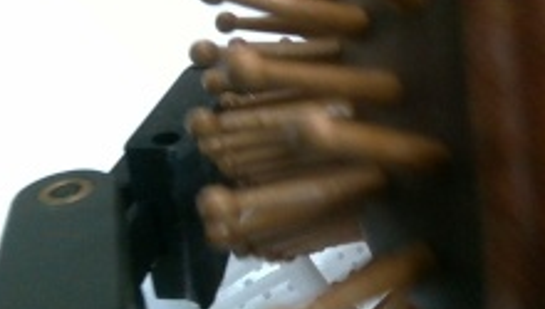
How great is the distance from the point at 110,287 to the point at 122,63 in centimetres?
18.0

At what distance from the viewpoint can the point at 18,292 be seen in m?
0.071

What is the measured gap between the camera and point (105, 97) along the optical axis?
22.6cm

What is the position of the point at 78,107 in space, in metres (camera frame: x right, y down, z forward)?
(-0.072, -0.018, 0.219)

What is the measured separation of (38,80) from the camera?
21.7 centimetres

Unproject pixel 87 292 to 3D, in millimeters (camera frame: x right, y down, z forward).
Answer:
(-22, 17, 69)

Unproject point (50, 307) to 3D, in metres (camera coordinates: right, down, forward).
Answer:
(-0.025, 0.018, 0.068)

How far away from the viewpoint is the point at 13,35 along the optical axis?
221mm

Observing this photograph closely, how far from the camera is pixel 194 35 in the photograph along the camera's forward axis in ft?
0.853

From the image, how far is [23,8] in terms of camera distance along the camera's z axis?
0.228 m

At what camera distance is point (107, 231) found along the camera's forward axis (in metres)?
0.079

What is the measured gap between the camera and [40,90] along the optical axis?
0.216 m

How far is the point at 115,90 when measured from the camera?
0.229 metres
